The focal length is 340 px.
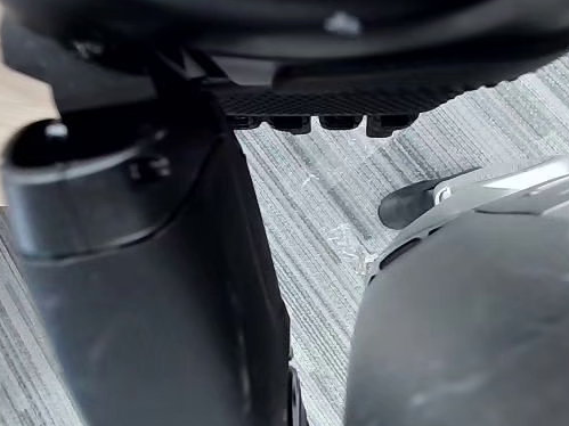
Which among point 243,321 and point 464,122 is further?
point 464,122

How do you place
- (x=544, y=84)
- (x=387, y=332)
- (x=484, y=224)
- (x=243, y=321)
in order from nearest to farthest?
1. (x=243, y=321)
2. (x=387, y=332)
3. (x=484, y=224)
4. (x=544, y=84)

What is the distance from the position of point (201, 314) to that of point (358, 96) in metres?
0.051

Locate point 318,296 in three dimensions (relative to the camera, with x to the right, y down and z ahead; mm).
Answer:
(63, 153, 636)

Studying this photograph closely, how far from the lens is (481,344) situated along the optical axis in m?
0.061

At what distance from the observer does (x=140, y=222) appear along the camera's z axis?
4.5 centimetres

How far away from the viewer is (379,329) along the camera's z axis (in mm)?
88

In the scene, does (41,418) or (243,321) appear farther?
(41,418)

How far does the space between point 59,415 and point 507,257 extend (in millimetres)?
1041

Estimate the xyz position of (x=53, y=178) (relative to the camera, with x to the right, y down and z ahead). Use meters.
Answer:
(-0.027, -0.004, 0.041)

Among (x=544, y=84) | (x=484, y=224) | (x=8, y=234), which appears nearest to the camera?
(x=484, y=224)

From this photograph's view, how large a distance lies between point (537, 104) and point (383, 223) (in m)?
0.299

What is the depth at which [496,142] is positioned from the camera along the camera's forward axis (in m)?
0.536

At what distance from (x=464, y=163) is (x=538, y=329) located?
55.0cm

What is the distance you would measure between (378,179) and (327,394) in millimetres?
403

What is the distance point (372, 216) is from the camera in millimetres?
596

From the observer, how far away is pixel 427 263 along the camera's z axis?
0.446ft

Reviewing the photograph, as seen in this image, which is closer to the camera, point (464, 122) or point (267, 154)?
point (464, 122)

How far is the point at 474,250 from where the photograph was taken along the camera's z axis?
0.126 meters

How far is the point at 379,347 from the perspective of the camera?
7.8cm

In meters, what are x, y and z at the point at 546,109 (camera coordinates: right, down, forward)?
(0.405, -0.159, 0.517)

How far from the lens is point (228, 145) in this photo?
62 mm

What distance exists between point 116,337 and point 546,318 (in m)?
0.091
